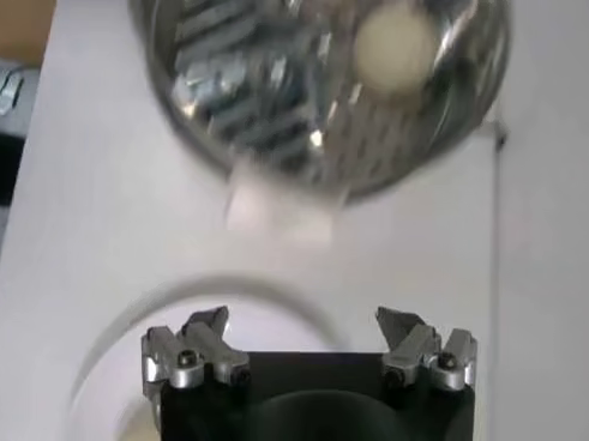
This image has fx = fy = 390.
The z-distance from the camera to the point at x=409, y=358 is 15.3 centimetres.
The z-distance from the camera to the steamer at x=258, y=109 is 34.6 centimetres.
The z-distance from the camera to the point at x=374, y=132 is 36.1 centimetres.
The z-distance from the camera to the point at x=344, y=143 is 35.6 centimetres.
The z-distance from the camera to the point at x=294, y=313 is 46.5 centimetres.
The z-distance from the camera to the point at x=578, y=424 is 50.8 centimetres.
